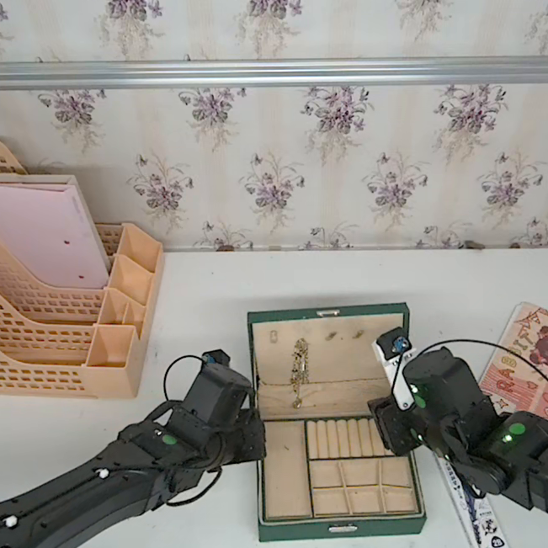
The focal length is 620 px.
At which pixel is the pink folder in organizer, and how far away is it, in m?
(53, 239), 0.970 m
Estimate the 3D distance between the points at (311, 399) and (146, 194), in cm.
53.1
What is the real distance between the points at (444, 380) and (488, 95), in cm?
63.7
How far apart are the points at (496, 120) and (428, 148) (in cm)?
12.3
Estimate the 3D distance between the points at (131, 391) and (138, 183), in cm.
40.8
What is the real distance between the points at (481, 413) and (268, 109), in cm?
65.7
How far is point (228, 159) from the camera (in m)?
1.13
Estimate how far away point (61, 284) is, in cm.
105.2
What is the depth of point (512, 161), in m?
1.13
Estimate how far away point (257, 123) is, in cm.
107.5
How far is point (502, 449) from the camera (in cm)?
58.6
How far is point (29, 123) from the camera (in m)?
1.06
